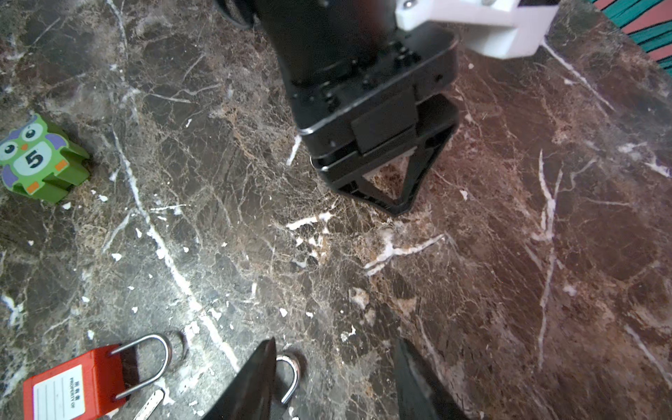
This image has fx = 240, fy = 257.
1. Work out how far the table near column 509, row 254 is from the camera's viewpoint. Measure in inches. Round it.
Roughly 7 in
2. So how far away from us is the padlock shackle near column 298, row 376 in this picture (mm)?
Roughly 162 mm
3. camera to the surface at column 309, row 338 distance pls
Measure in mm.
Roughly 175 mm
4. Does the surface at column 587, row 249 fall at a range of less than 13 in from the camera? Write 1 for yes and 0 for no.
1
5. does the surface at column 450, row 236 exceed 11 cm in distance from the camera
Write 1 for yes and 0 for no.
1
